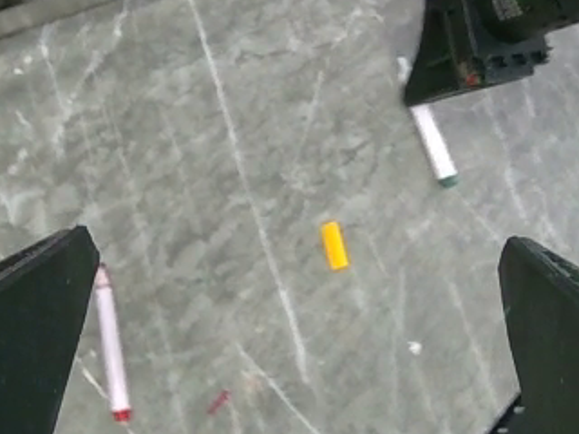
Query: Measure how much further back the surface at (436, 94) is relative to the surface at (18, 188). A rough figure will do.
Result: around 81 mm
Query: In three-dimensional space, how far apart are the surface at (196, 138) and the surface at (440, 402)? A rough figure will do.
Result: around 234 mm
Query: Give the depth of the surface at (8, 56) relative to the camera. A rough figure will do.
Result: around 435 mm
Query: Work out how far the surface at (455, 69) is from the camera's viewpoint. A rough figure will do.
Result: around 459 mm
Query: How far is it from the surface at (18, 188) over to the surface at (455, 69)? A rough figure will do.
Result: around 280 mm
